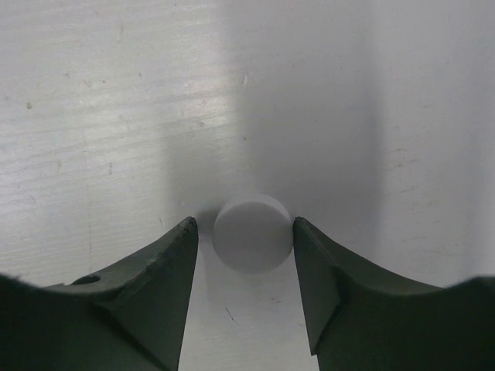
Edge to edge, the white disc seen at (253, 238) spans 39mm.
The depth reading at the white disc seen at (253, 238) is 145mm.
